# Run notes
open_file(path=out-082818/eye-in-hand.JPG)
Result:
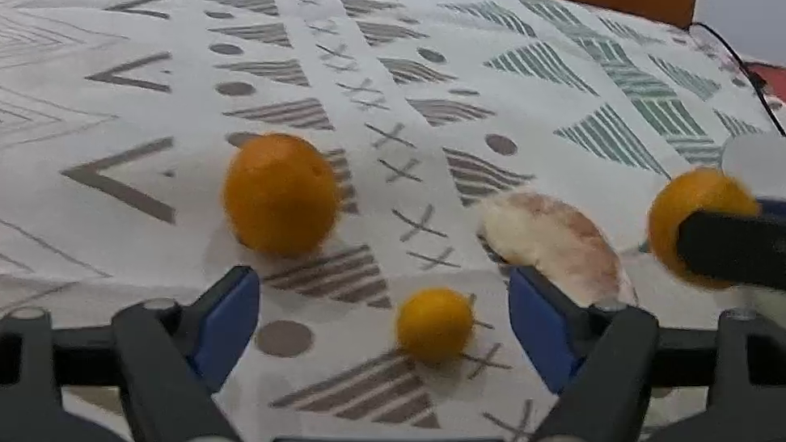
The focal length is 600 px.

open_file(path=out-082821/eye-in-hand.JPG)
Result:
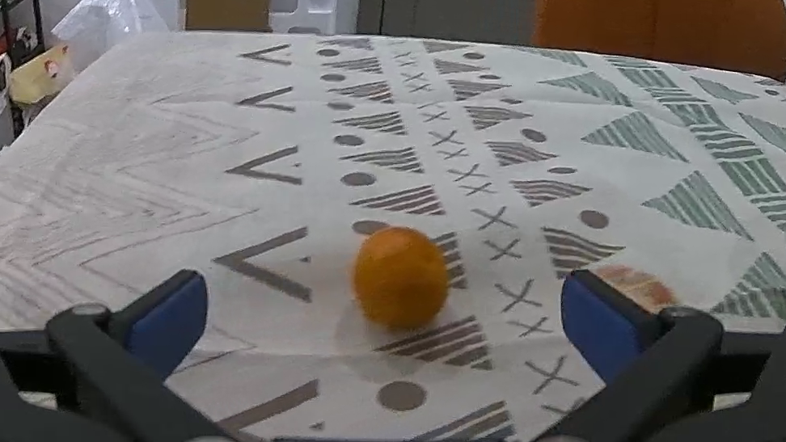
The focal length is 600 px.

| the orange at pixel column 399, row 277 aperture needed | 4 cm |
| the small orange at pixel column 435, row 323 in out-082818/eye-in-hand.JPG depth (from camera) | 18 cm |
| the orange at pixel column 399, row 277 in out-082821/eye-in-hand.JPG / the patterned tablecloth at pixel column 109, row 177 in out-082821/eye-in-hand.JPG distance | 18 cm |
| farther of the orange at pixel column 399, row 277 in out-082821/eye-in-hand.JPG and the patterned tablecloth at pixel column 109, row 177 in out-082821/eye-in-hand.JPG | the patterned tablecloth |
